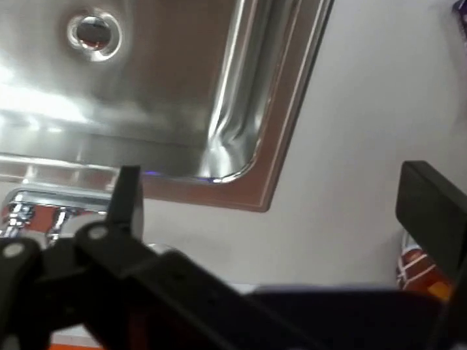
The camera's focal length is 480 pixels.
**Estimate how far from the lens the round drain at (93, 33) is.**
0.577 m

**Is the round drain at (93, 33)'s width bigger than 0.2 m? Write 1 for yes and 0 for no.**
0

